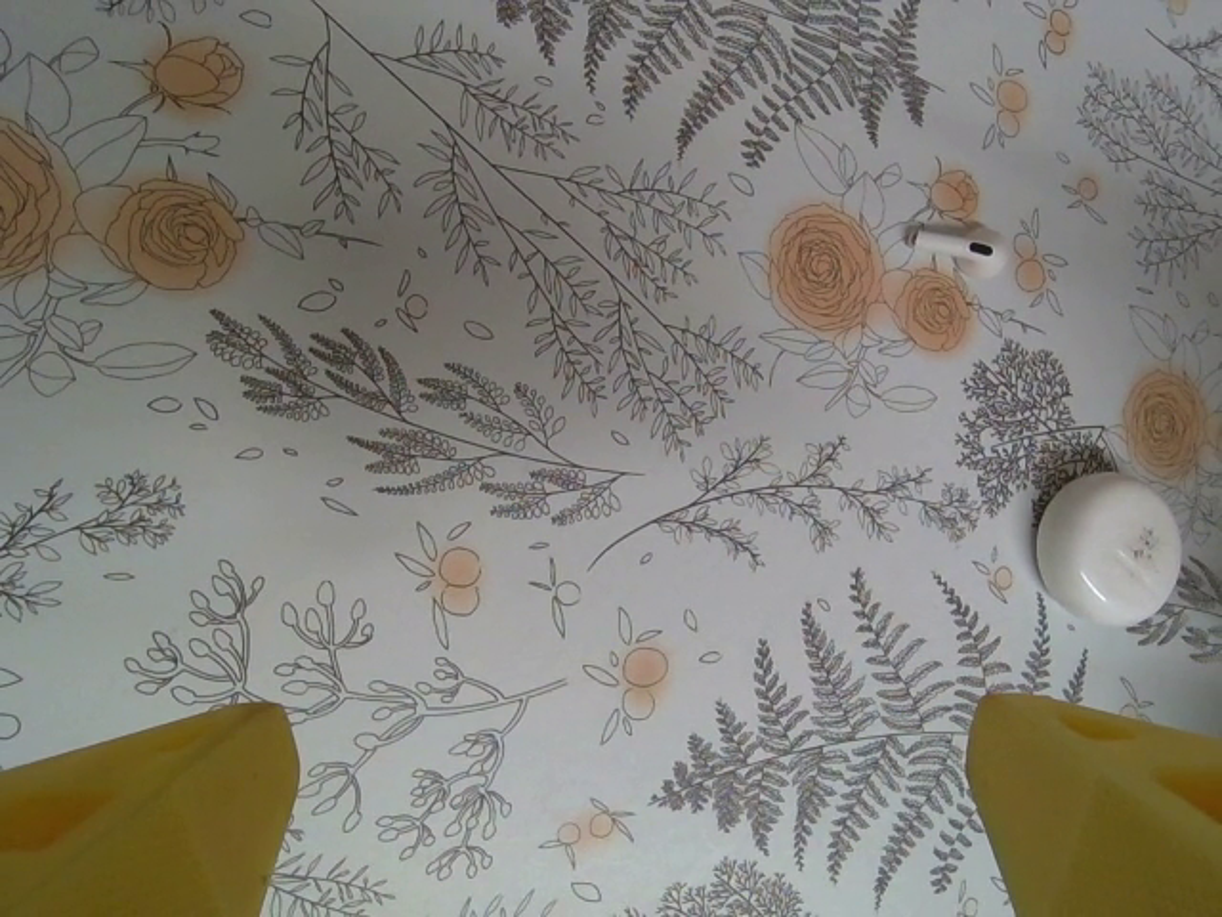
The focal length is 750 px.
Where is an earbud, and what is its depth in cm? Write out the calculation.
Position in the image: (978, 249)
Opposite edges: (922, 224), (1003, 265)
Apparent size = √((1003 - 922)² + (265 - 224)²) = 91 px
Real size ≈ 2.8 cm
Depth = focal length × real size / apparent size = 750 × 2.8 / 91 = 23.1 cm
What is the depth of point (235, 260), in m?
0.18
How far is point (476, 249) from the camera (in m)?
0.20
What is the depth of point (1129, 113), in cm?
26.7
